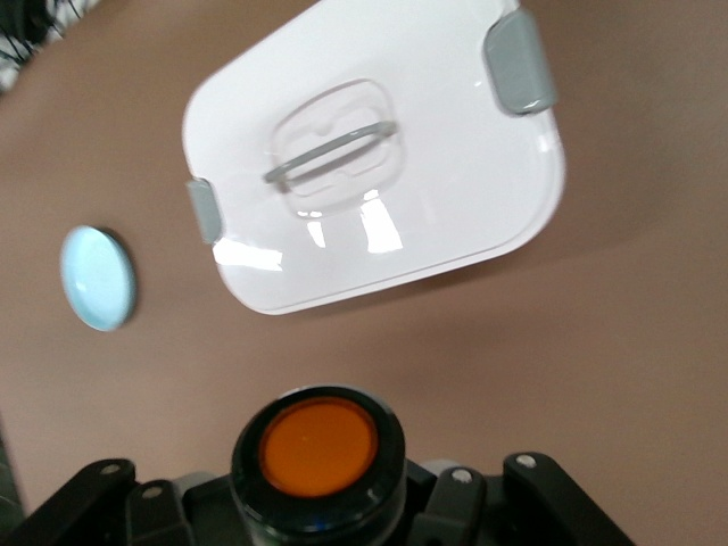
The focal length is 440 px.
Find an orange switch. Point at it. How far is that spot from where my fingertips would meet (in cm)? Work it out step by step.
Where the fingertips would meet: pixel (337, 435), depth ~ 16.4 cm
Orange switch: pixel (319, 447), depth ~ 9.8 cm
Forward = object depth - fingertip depth = 9.8 - 16.4 = -6.6 cm
Right of the fingertips ~ 0.0 cm
Down from the fingertips ~ -2.1 cm
Total distance = sqrt(forward**2 + right**2 + down**2) = sqrt((-6.6)**2 + 0.0**2 + (-2.1)**2) = 6.9 cm
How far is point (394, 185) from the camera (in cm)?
34.9
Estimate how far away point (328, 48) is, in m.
0.36
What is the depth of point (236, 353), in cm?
66.7
